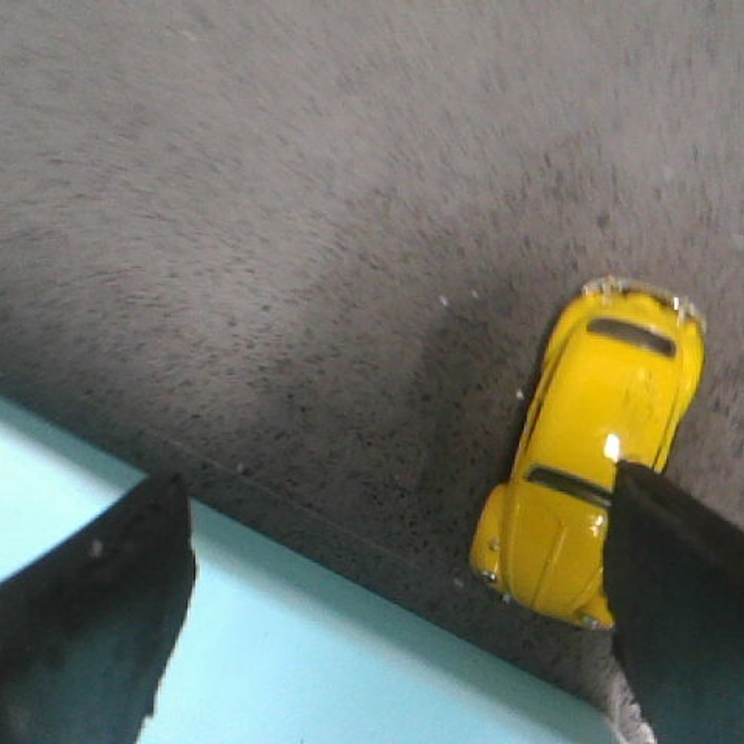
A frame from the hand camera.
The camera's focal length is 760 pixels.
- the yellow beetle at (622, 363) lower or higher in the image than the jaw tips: higher
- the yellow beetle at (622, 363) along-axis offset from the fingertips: 0.095 m
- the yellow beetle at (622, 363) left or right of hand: right
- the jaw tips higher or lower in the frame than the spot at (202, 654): higher
